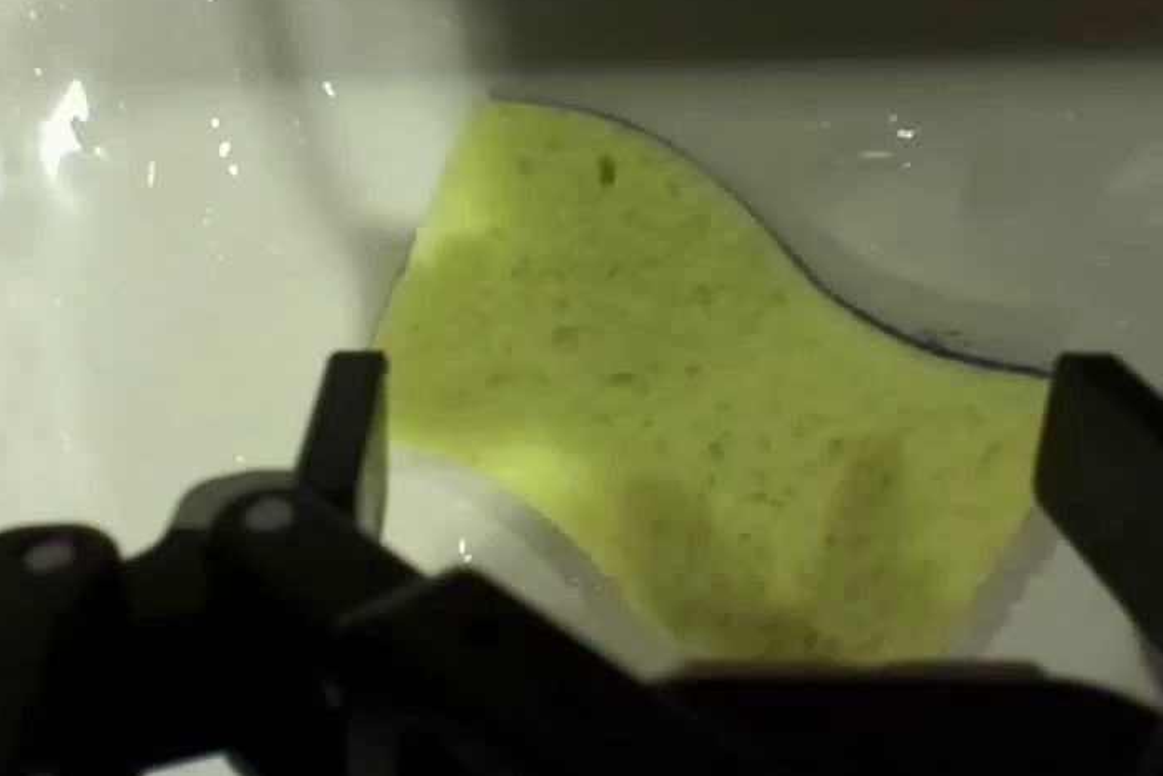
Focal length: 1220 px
Grasp planning: width of the yellow sponge seen at (x=778, y=464)? (in inches) No need to be exact. Tell me briefly.

I'd say 3 in.

Report the longest visible dimension of the yellow sponge seen at (x=778, y=464). (in inches) No need to be exact. Tell me briefly.

Around 5 in, longest side.

